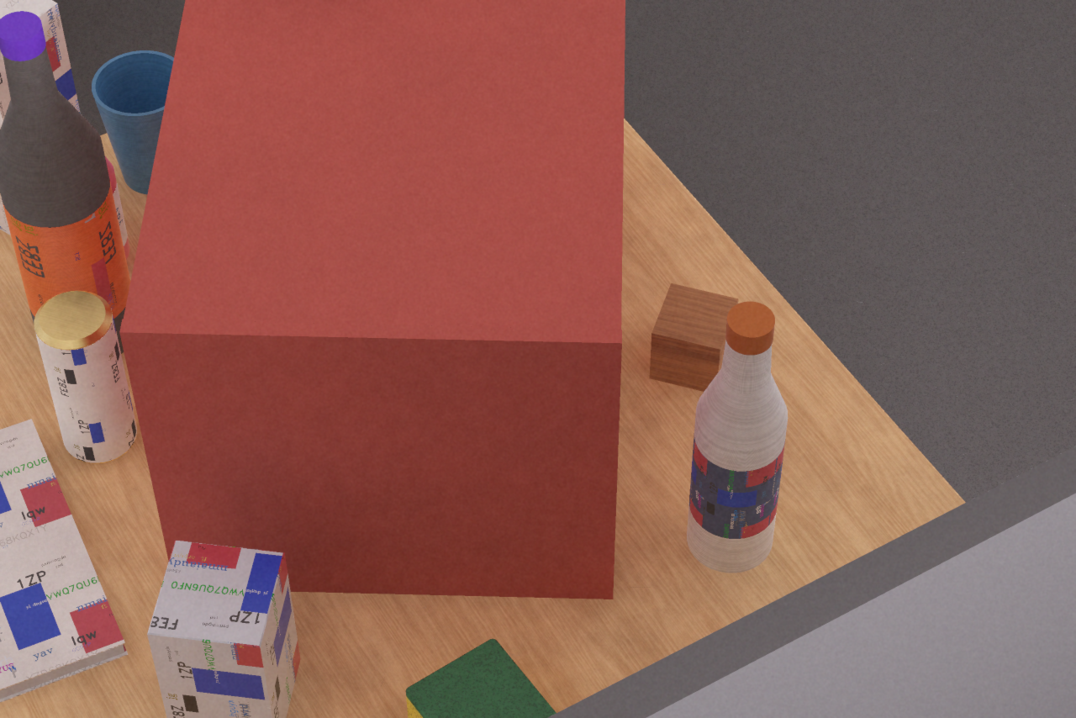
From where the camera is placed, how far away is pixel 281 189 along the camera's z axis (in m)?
1.485

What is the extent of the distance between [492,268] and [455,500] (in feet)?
0.564

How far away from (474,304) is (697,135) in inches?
66.72

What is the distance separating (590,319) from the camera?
4.639ft

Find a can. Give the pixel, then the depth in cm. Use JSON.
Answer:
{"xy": [86, 376], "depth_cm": 160.6}

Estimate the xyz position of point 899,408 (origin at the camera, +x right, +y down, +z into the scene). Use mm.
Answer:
(427, 58, 2779)

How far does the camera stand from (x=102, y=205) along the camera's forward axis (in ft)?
5.388

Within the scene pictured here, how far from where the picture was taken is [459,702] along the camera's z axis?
4.965 feet

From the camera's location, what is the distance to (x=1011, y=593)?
1035 mm

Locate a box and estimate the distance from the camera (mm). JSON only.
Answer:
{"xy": [224, 633], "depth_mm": 1441}

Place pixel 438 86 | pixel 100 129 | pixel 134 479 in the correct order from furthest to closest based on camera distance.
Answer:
pixel 100 129 > pixel 134 479 > pixel 438 86

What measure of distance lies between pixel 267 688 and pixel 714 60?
1.852 meters

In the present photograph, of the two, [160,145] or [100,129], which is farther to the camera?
[100,129]

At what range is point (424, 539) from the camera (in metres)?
1.559

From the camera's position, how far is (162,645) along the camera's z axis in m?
1.449

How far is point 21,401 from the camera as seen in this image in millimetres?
1721

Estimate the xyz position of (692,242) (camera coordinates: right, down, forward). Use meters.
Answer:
(0.120, -0.090, 1.821)

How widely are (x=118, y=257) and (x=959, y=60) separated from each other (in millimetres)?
1747

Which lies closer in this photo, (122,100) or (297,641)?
(297,641)
